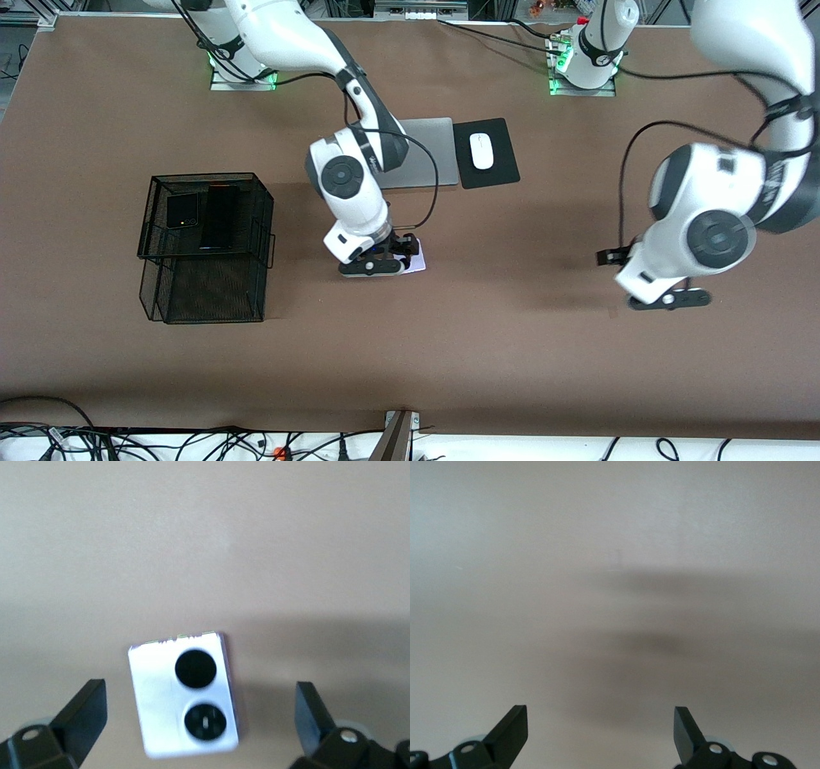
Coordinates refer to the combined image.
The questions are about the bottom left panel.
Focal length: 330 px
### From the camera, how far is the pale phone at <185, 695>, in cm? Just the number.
23.7

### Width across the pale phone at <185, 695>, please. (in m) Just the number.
0.073

